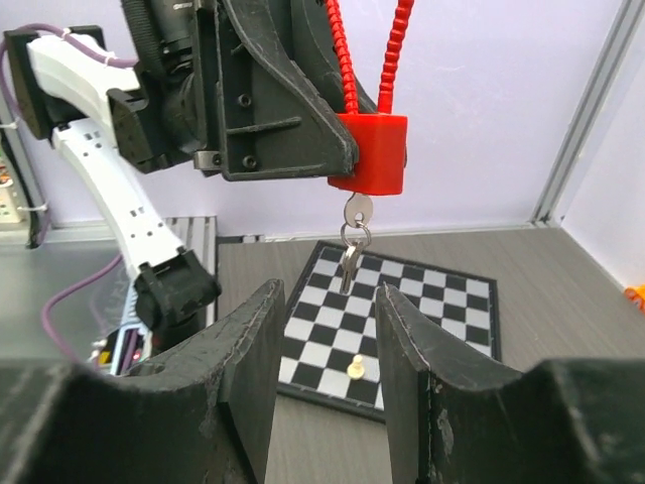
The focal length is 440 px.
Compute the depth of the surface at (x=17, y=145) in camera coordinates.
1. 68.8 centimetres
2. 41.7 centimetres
1.
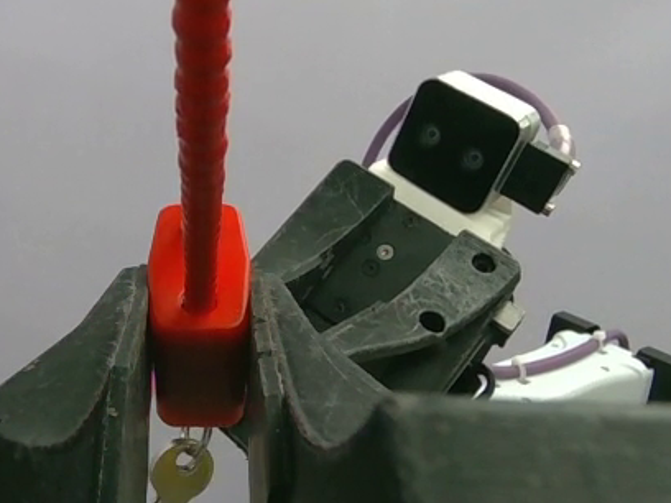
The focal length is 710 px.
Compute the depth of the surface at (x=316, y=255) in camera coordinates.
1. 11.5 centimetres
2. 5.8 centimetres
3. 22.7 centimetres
3.
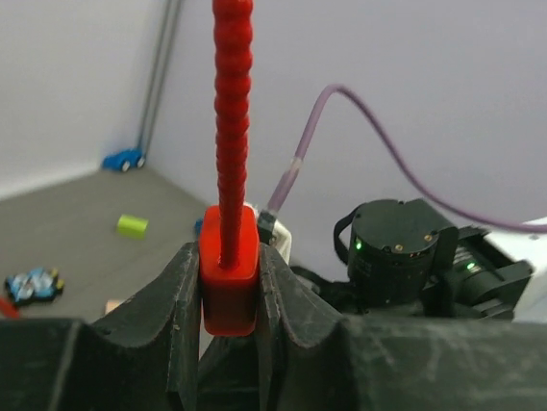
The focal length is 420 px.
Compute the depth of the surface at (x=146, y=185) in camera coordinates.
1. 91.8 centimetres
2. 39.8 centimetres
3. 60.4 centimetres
1.
